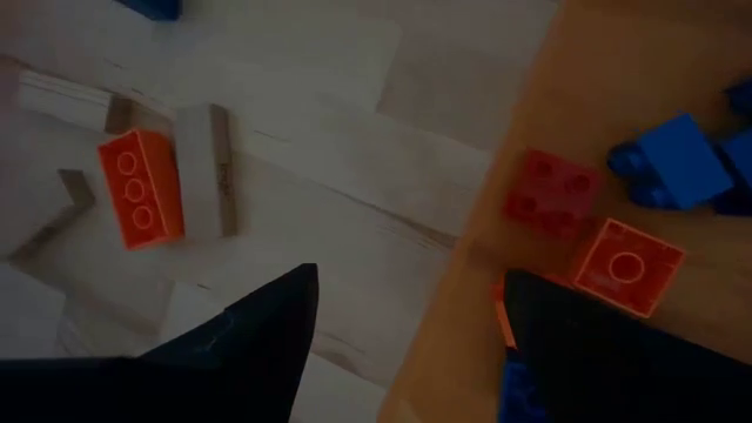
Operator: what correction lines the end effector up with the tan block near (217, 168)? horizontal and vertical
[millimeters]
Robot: 102 mm to the left, 4 mm up.
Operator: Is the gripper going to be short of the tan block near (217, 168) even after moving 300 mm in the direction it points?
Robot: No.
